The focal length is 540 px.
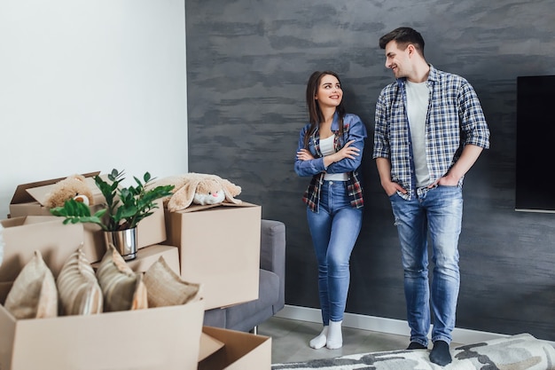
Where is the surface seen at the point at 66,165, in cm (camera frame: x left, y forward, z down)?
(109, 278, -10)

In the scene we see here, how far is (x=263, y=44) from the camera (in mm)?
3533

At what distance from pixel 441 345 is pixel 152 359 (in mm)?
1960

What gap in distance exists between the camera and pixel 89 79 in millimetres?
2912

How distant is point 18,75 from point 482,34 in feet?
7.87

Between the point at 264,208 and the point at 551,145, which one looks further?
the point at 264,208

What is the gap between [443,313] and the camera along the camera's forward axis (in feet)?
8.97

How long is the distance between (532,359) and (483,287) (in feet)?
1.62

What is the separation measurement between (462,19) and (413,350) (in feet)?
5.99

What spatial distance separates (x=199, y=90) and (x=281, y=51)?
68cm

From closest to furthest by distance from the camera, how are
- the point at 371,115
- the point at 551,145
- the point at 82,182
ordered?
the point at 82,182
the point at 551,145
the point at 371,115

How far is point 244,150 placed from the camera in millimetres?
3652

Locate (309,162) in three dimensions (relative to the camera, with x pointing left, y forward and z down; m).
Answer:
(-0.18, 3.06, -0.13)

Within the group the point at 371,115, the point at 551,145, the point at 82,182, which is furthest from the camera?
the point at 371,115

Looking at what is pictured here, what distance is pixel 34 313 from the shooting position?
1.21 meters

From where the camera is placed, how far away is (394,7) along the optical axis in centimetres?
314

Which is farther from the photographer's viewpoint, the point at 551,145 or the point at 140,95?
the point at 140,95

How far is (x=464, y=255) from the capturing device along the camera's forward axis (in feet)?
10.1

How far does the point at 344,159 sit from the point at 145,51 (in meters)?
1.42

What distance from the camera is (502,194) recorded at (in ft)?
9.75

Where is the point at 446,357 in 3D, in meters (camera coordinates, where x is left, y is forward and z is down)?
(-0.84, 2.66, 0.85)

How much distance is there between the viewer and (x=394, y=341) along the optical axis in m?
3.16
